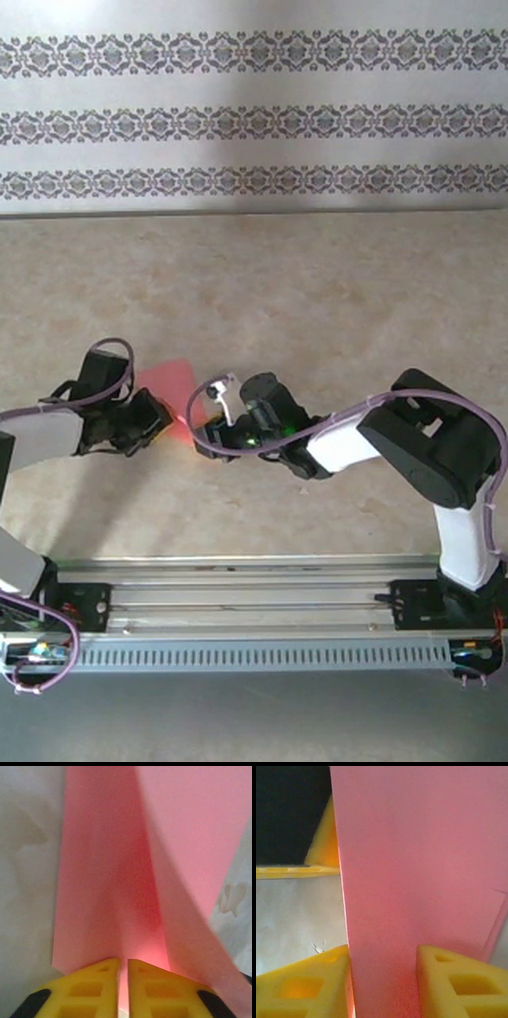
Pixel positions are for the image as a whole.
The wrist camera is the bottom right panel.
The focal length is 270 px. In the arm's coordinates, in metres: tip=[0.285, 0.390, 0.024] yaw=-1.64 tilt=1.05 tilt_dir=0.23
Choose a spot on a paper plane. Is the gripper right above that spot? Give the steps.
Paper plane: at (441, 813)
Going straight down, the gripper lands at: (390, 959)
Offset right in the picture: about 0.024 m
Offset up in the picture: about 0.061 m
Picture right, in the arm's axes = (cos(yaw), sin(yaw)) = (cos(-1.64), sin(-1.64)) = (-0.069, -0.998)
Picture up, in the arm's axes = (-sin(yaw), cos(yaw)) = (0.998, -0.069)
Move = offset right * picture right + offset up * picture up = 0.024 * (-0.069, -0.998) + 0.061 * (0.998, -0.069) = (0.059, -0.028) m
Goal = tip + move = (0.285, 0.390) + (0.059, -0.028) = (0.344, 0.362) m
Length of the move = sqrt(0.059^2 + (-0.028)^2) = 0.065 m
Lined up (within 0.02 m)? 0.065 >= 0.02, so no
